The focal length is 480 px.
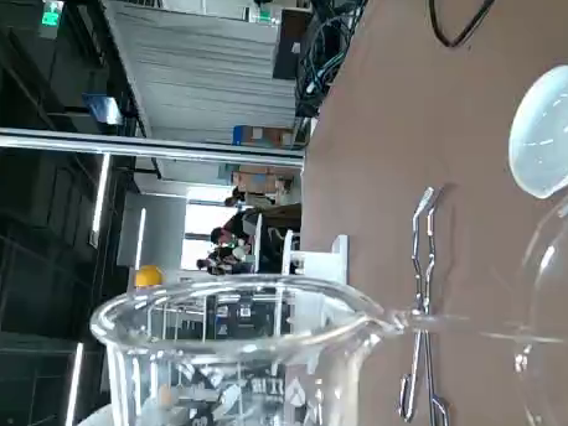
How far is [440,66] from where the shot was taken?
1.527 ft

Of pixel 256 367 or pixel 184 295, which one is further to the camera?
pixel 184 295

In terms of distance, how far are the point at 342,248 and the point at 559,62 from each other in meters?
0.51

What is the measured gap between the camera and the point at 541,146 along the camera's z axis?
264mm

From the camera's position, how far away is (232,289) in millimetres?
145

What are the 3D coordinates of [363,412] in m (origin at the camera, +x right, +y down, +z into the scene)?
(0.104, 0.260, 0.608)

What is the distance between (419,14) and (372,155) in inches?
7.77

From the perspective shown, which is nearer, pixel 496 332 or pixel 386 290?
pixel 496 332

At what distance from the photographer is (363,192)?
699mm

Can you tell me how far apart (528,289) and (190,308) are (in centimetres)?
23.7

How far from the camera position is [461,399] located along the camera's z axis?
36.1cm

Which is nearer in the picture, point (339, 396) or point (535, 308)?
point (339, 396)

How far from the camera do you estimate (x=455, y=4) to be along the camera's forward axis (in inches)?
17.45

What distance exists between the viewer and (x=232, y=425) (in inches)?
3.75

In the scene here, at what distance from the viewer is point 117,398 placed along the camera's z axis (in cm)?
9.9

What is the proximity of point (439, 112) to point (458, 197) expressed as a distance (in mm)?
101

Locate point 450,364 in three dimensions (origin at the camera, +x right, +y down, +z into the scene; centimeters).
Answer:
(13.6, 12.4, 38.3)

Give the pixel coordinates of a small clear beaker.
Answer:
(246,374)
